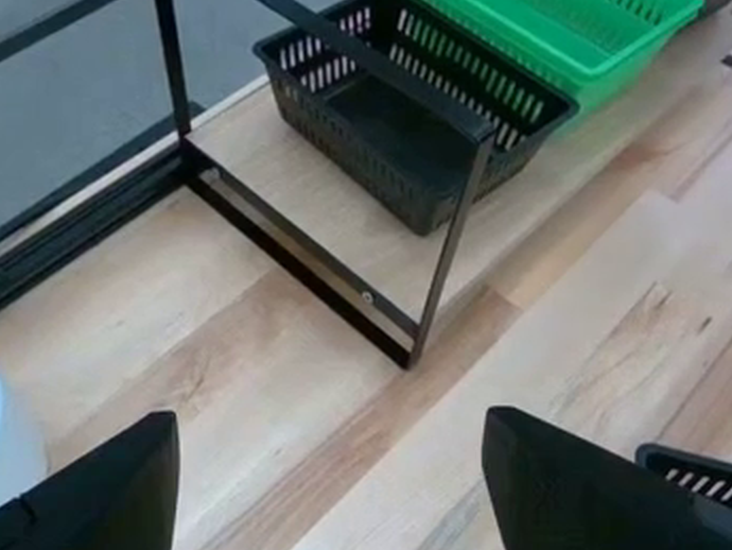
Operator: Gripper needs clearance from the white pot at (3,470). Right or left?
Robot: right
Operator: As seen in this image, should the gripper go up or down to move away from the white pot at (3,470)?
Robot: up
